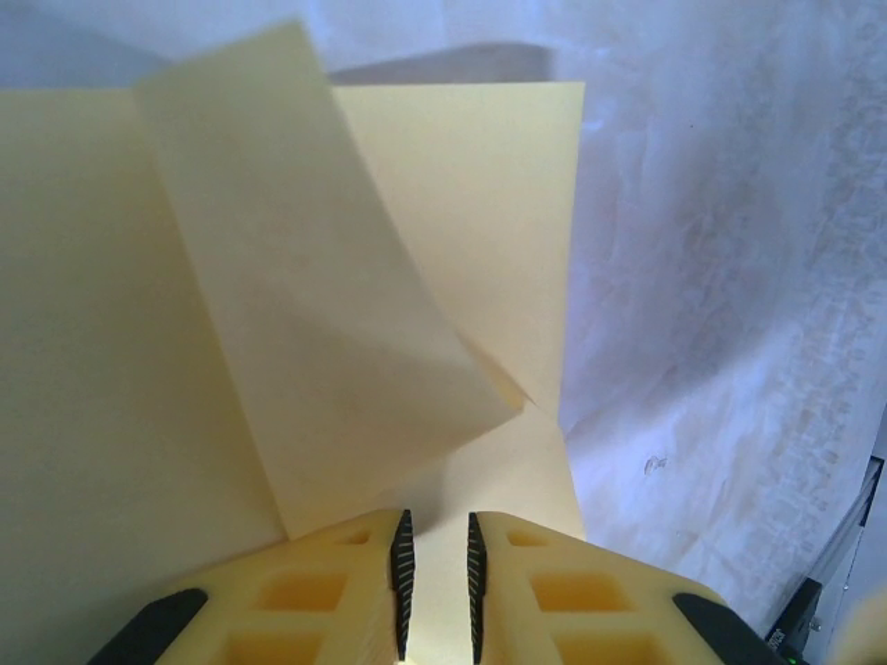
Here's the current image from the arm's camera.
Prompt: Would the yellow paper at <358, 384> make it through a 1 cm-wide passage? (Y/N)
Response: N.

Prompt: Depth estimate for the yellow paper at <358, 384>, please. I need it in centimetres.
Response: 7.9

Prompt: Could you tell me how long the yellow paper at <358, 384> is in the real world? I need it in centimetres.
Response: 6.4

